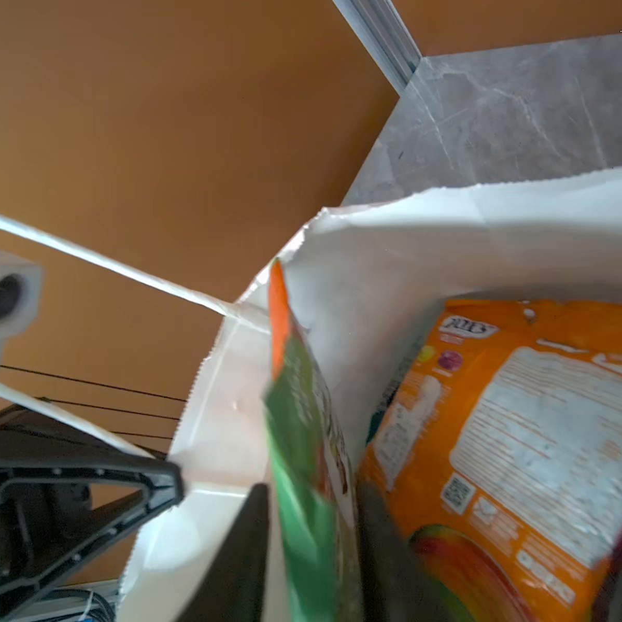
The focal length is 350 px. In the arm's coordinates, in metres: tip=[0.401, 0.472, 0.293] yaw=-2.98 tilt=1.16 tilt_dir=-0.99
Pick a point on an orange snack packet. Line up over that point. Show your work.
Orange snack packet: at (543, 411)
Spot straight below the gripper: (444, 505)
Offset right in the picture ≈ 0.045 m
Offset up in the picture ≈ 0.030 m
Picture right, in the arm's axes = (cos(yaw), sin(yaw)) = (cos(-2.98), sin(-2.98)) = (-0.987, -0.161)
Picture up, in the arm's axes = (-sin(yaw), cos(yaw)) = (0.161, -0.987)
Move = offset right × picture right + offset up × picture up = 0.045 × (-0.987, -0.161) + 0.030 × (0.161, -0.987) = (-0.040, -0.037) m
Goal = tip + move = (0.401, 0.472) + (-0.040, -0.037) = (0.361, 0.435) m
Length of the move = √((-0.040)² + (-0.037)²) = 0.054 m
Lined up already (within 0.02 m)? 0.054 ≥ 0.02, so no
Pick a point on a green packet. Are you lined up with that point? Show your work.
Green packet: at (325, 517)
Spot straight below the gripper: (444, 505)
Offset right in the picture ≈ 0.024 m (measured parallel to the ground, though from here the point appears left of the landing spot)
Offset up in the picture ≈ -0.004 m
Picture right, in the arm's axes = (cos(yaw), sin(yaw)) = (cos(-2.98), sin(-2.98)) = (-0.987, -0.161)
Picture up, in the arm's axes = (-sin(yaw), cos(yaw)) = (0.161, -0.987)
Move = offset right × picture right + offset up × picture up = 0.024 × (-0.987, -0.161) + (-0.004) × (0.161, -0.987) = (-0.024, 0.000) m
Goal = tip + move = (0.401, 0.472) + (-0.024, 0.000) = (0.377, 0.472) m
Length of the move = √((-0.024)² + 0.000²) = 0.024 m
Lined up (within 0.02 m)? 0.024 ≥ 0.02, so no
